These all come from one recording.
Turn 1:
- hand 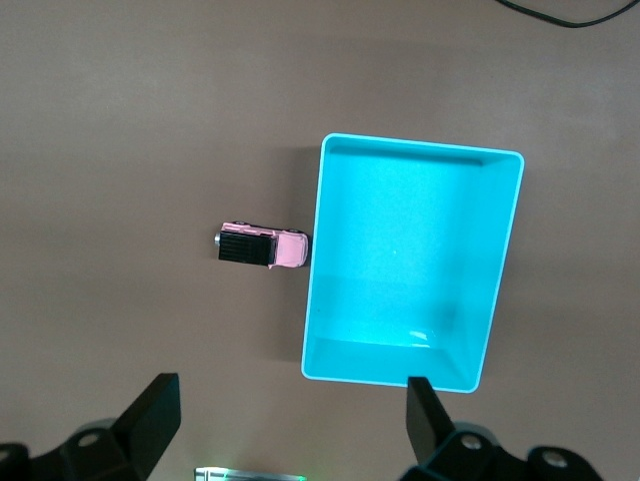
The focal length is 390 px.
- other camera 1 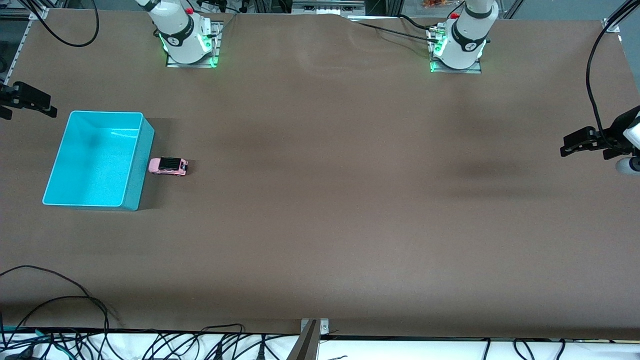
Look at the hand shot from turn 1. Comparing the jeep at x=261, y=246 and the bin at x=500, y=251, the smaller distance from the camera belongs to the bin.
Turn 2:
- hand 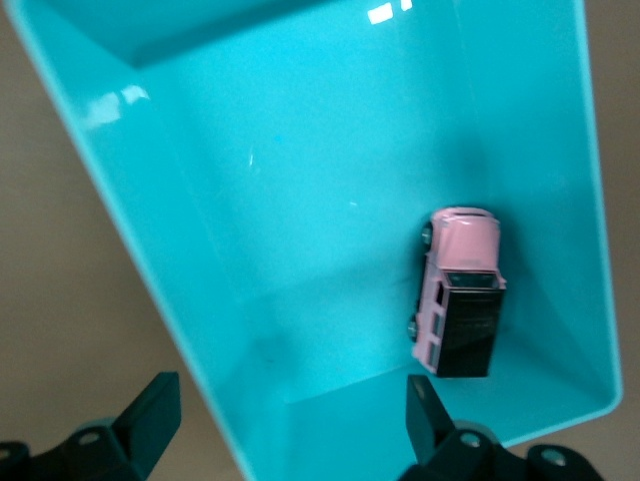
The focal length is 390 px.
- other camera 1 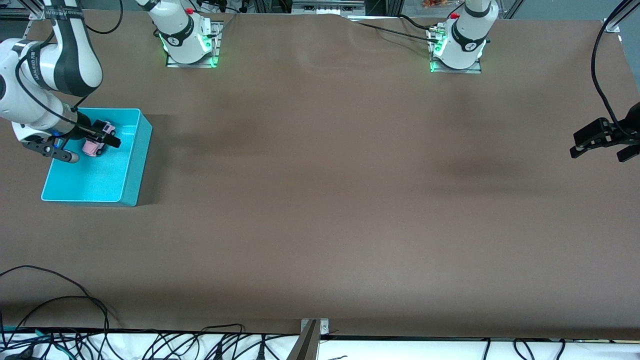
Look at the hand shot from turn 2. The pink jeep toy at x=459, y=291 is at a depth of 0.244 meters.
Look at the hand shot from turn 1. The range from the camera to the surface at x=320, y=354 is 0.540 meters.
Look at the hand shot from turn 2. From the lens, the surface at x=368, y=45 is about 0.246 meters away.
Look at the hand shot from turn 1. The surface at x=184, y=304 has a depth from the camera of 0.571 meters.
